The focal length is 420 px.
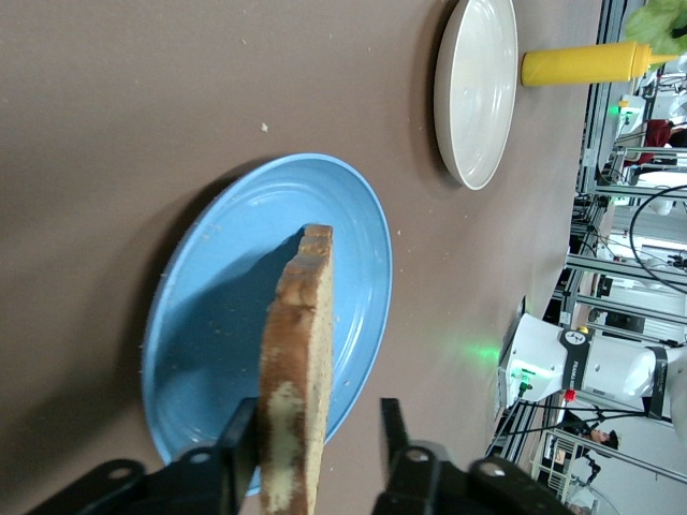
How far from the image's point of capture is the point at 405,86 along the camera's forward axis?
349mm

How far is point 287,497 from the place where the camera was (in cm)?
14.8

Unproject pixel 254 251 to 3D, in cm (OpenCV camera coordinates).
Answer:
(-5.3, -0.6, 24.0)

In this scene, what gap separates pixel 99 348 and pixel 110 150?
0.085 m

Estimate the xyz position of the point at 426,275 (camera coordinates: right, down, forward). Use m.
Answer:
(0.089, 0.015, 0.463)

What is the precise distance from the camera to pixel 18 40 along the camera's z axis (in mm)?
140

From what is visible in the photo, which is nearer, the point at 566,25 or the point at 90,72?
the point at 90,72

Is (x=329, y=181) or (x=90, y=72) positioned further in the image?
(x=329, y=181)

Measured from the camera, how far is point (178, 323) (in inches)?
8.05

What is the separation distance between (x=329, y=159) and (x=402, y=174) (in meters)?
0.140

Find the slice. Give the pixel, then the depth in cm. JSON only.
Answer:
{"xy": [295, 386], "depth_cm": 13.9}

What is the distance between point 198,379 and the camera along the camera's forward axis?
0.221 meters

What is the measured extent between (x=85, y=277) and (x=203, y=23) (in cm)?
12.7

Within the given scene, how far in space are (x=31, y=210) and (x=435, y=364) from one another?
0.480m

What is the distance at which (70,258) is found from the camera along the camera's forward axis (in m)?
0.164

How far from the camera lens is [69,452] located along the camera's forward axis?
17.8cm

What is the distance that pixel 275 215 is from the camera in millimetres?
246

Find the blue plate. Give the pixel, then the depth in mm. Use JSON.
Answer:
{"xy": [214, 311], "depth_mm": 222}

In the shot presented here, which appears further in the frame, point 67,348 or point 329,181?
point 329,181
